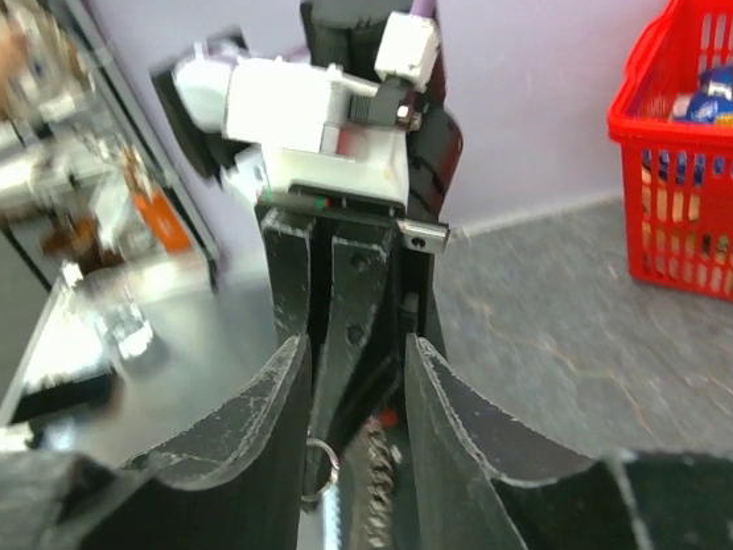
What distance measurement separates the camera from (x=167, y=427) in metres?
0.70

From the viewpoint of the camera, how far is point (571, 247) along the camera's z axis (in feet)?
2.50

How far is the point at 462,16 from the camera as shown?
69.4 cm

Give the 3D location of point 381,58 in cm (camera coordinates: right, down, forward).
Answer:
(0.5, -6.9, 18.3)

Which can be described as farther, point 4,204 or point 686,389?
point 4,204

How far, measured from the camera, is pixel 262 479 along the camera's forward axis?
7.7 centimetres

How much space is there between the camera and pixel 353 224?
0.720 ft

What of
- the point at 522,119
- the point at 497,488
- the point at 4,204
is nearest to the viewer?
the point at 497,488

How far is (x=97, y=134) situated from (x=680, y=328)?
74.0 centimetres

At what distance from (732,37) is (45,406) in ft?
3.28

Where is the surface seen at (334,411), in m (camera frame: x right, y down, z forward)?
(-0.013, 0.057, 0.236)

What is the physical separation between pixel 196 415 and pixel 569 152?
635 mm

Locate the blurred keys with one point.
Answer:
(378, 476)

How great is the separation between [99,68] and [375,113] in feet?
2.00

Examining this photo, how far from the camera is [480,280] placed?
75.9cm

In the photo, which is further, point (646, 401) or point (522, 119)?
point (522, 119)

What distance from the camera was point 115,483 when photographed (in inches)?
1.59

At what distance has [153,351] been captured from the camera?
2.640 ft
